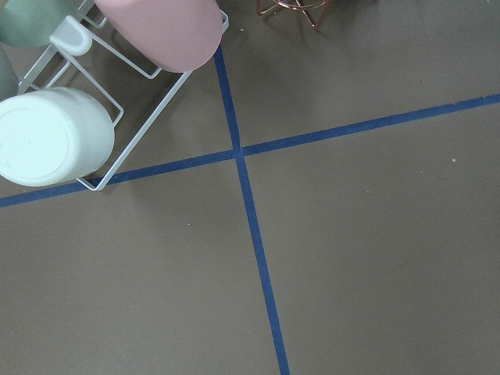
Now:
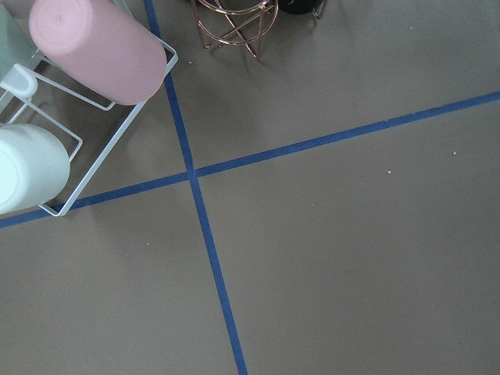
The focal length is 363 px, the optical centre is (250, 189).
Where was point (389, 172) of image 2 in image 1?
[453, 160]
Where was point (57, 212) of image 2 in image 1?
[94, 186]
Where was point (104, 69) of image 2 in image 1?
[162, 27]
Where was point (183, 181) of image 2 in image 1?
[229, 160]
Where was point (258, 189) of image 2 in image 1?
[309, 172]
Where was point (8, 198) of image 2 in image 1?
[55, 167]
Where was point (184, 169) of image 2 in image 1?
[230, 147]
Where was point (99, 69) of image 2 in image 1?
[157, 27]
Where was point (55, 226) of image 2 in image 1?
[92, 201]
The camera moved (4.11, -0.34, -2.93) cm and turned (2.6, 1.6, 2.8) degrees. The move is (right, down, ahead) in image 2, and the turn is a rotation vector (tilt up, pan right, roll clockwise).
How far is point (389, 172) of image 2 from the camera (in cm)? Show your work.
In image 1: (453, 160)
Lens distortion: small
With the camera's turn undone = (453, 160) rotated by (-2.6, -1.6, -2.8) degrees = (438, 167)
Parallax in x = 438 - 389 = 49 px
Pixels from centre = 438 - 250 = 188 px
Depth = (focal length * move right - pixels from centre * move ahead) / parallax = (363 * 4.11 - 188 * (-2.93)) / 49 = (1491.93 - (-550.84)) / 49 = 2042.77 / 49 = 41.7 cm
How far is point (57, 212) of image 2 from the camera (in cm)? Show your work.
In image 1: (94, 186)
Lens distortion: small
With the camera's turn undone = (94, 186) rotated by (-2.6, -1.6, -2.8) degrees = (82, 211)
Parallax in x = 82 - 57 = 25 px
Pixels from centre = 82 - 250 = -168 px
Depth = (focal length * move right - pixels from centre * move ahead) / parallax = (363 * 4.11 - (-168) * (-2.93)) / 25 = (1491.93 - 492.24) / 25 = 999.69 / 25 = 40.0 cm
